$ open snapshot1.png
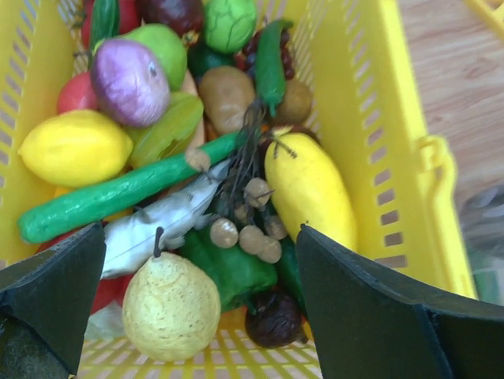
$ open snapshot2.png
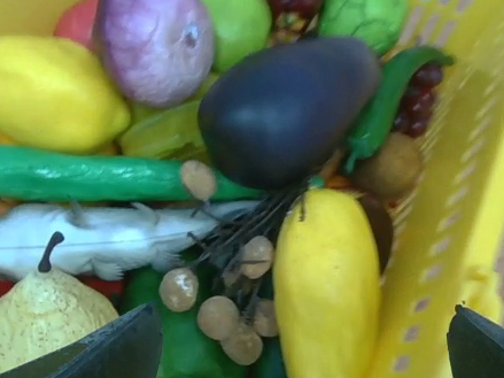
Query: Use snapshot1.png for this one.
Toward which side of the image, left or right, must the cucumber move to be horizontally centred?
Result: right
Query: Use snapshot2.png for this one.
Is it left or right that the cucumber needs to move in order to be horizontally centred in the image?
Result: right
